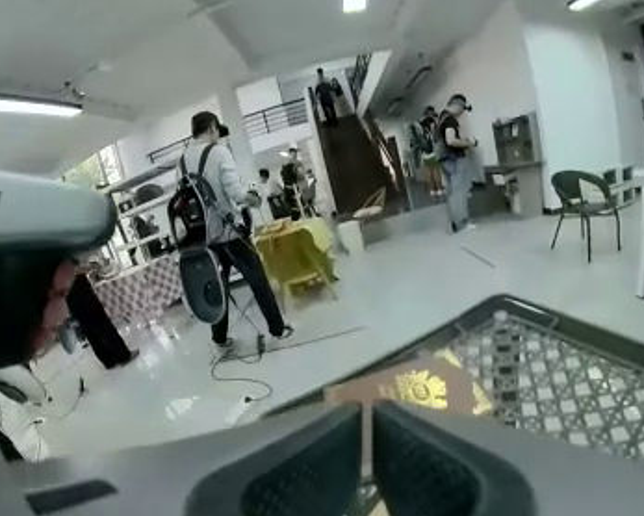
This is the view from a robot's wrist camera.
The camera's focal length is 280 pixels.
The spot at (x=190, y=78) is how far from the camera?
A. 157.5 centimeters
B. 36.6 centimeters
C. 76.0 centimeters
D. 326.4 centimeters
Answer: D
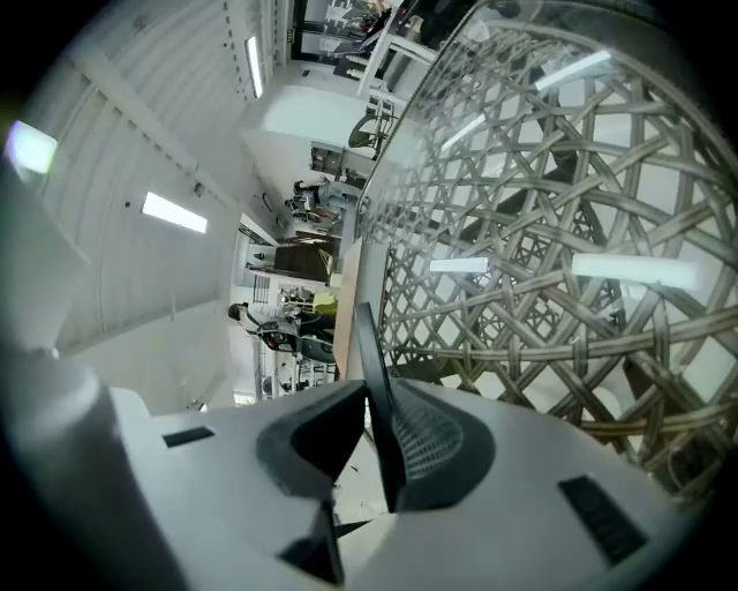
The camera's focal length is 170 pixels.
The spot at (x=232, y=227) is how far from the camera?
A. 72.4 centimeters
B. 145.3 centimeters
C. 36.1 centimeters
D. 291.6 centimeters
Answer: D
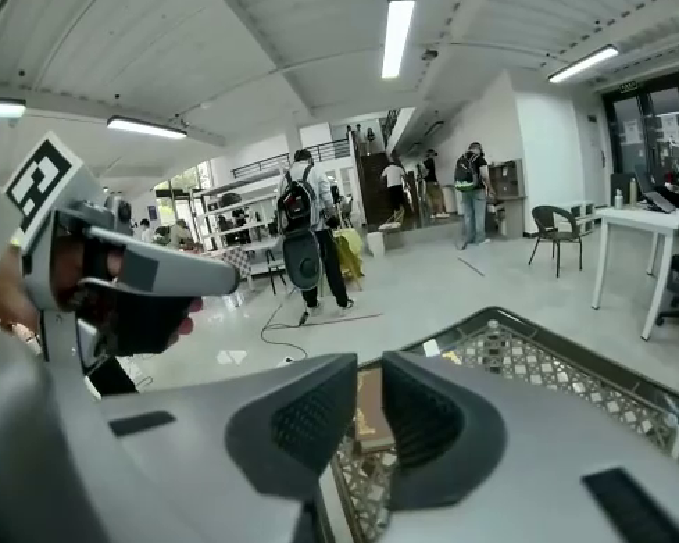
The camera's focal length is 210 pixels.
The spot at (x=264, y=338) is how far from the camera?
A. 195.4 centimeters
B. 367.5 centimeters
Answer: A
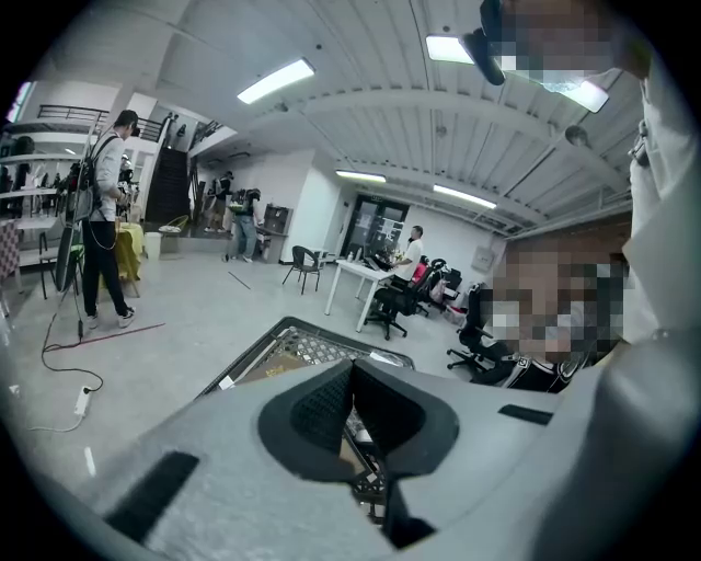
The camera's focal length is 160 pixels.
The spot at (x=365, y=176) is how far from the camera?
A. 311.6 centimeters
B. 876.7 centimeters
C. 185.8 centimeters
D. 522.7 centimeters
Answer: A
